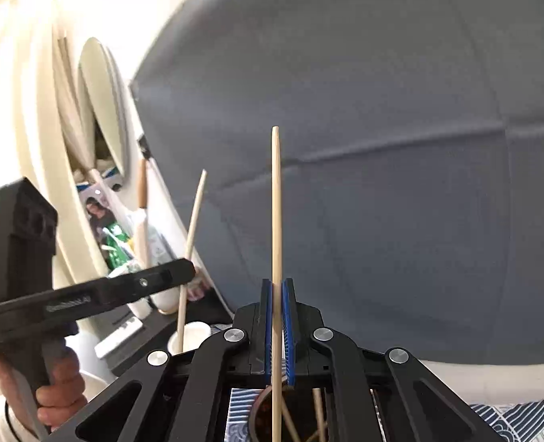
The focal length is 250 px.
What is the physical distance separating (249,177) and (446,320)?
0.312 metres

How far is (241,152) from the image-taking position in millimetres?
312

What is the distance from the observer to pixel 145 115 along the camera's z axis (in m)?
0.452

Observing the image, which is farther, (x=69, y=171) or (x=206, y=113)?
(x=69, y=171)

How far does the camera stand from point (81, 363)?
53.9 cm

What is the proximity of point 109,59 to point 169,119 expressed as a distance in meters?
0.355

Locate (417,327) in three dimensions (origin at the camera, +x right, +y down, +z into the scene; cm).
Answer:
(18.7, 13.6, 25.5)

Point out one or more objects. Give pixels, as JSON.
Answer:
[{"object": "dark holder", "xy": [292, 440]}]

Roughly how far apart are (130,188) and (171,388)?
0.789 metres

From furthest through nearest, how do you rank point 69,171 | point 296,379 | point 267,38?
point 69,171 → point 267,38 → point 296,379

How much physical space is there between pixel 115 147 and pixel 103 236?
1.367 ft

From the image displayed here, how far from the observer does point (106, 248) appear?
35.11 inches

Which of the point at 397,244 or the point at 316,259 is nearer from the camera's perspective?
the point at 397,244

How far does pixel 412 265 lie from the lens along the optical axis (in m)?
0.226

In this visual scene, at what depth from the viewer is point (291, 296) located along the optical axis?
104 millimetres

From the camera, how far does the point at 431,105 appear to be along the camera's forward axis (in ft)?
0.491

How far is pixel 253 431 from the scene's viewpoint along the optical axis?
5.78 inches

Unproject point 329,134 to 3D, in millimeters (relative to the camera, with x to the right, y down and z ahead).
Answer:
(55, -84, 224)
